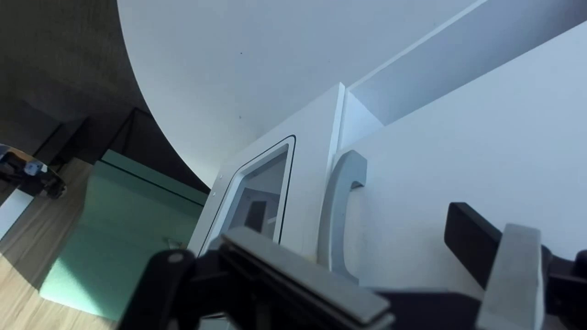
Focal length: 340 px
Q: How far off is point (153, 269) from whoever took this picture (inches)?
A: 3.8 in.
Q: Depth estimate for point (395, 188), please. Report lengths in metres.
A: 0.243 m.
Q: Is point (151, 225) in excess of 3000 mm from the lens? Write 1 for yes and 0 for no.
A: 0
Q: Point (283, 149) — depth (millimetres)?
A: 433 mm.
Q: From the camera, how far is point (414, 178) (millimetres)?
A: 235 mm.
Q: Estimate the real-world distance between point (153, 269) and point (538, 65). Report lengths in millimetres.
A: 250 mm.
